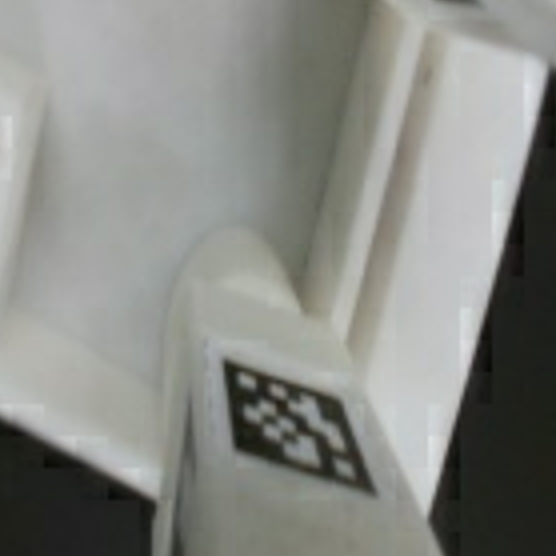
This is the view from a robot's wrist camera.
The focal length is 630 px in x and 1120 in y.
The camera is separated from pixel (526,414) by 7 in.
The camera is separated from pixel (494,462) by 7 in.
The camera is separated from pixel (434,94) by 5 in.
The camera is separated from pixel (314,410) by 4 in.
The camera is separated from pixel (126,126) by 6 in.
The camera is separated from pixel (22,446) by 6 in.
